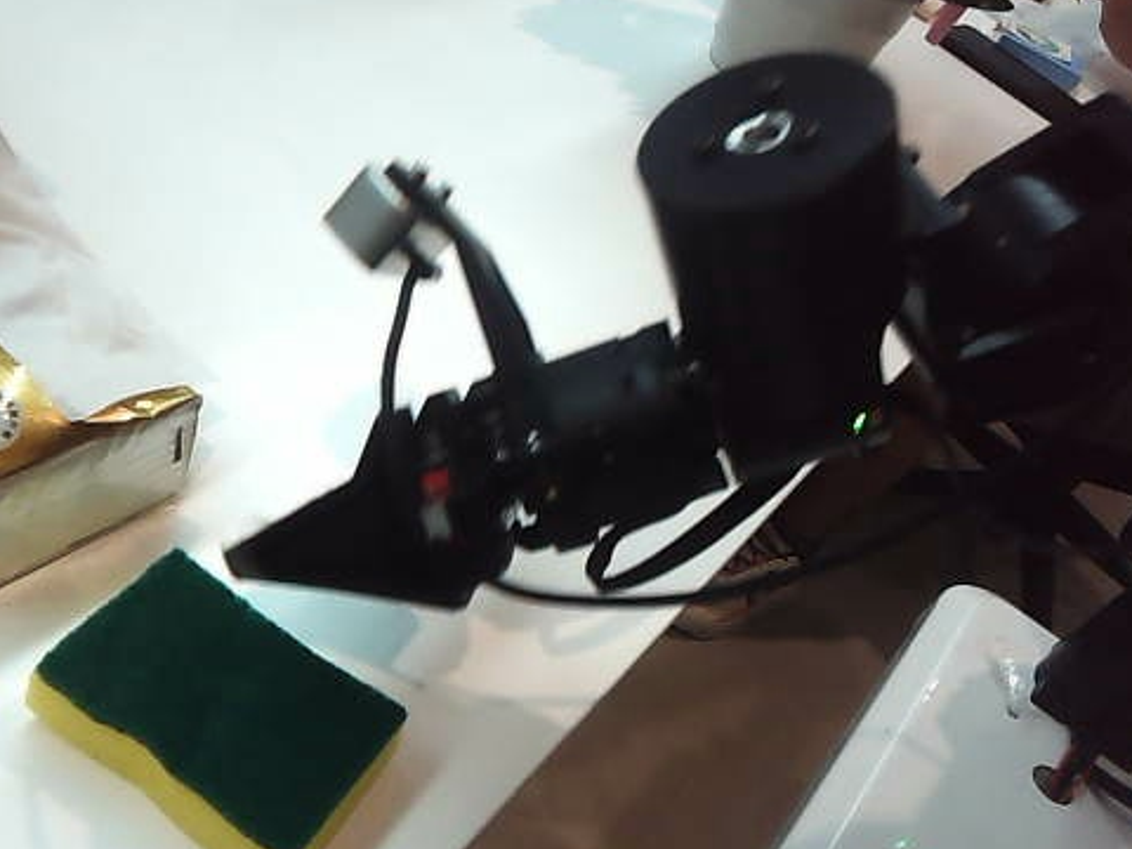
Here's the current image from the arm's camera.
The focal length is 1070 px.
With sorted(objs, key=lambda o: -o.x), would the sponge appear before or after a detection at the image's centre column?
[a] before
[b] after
b

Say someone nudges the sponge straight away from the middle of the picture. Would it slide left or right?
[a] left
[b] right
a

